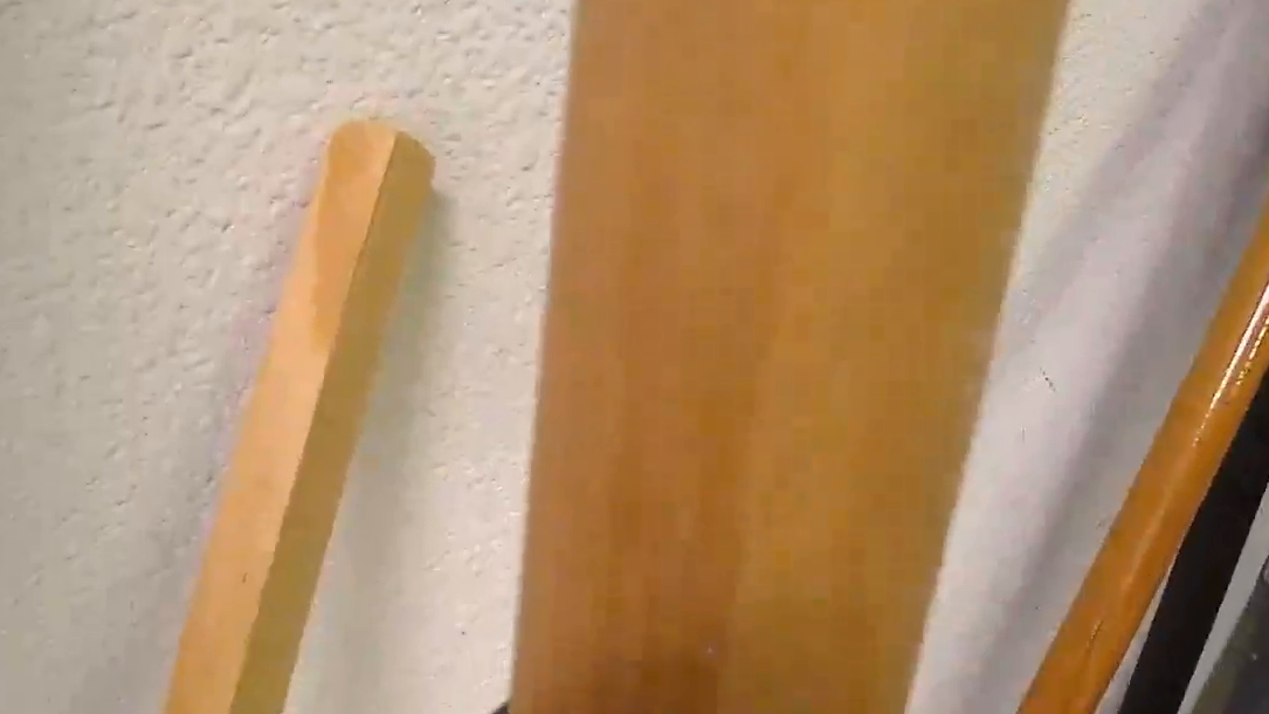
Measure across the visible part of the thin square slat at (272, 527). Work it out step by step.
Physical size ≈ 2.6 cm
Edges: (215, 511), (329, 543)
Size in the image = sqrt((329 - 215)^2 + (543 - 511)^2) = 118 px
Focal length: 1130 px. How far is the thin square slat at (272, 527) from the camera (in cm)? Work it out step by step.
Depth = focal length * physical size / size in the image = 1130 * 2.6 / 118 = 24.9 cm
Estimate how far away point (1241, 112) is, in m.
0.465
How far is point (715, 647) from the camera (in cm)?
8.1
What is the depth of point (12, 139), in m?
0.234
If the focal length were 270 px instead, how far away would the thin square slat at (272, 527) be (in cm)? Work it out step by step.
Depth = focal length * physical size / size in the image = 270 * 2.6 / 118 = 5.9 cm
